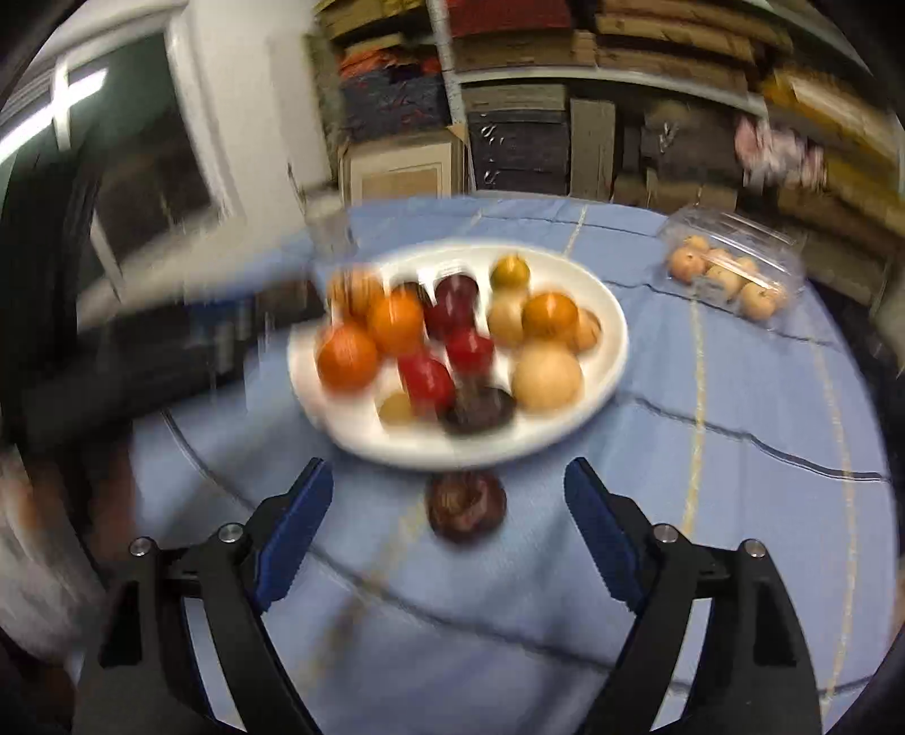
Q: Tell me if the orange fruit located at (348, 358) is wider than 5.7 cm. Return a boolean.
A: false
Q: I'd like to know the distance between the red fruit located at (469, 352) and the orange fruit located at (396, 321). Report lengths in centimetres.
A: 5.7 cm
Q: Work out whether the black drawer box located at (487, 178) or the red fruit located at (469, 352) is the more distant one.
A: the black drawer box
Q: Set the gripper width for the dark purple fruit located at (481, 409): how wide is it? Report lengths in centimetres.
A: 3.8 cm
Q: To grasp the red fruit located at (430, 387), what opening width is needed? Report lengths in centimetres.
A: 2.6 cm
